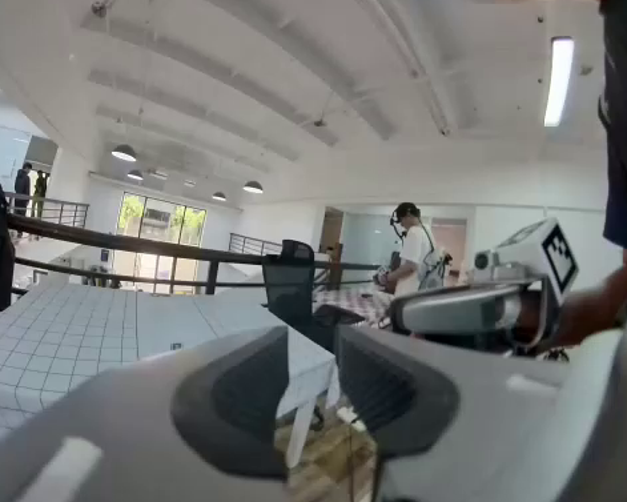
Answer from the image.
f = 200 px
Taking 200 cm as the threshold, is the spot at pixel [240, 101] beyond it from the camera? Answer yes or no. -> Yes.
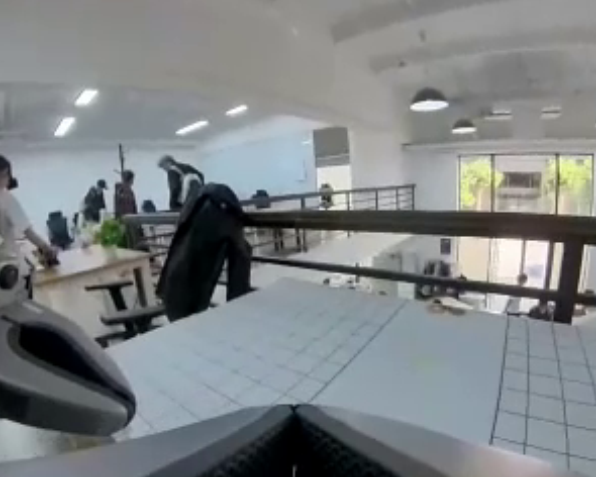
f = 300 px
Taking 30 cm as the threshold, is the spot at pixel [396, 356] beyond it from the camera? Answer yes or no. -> Yes.
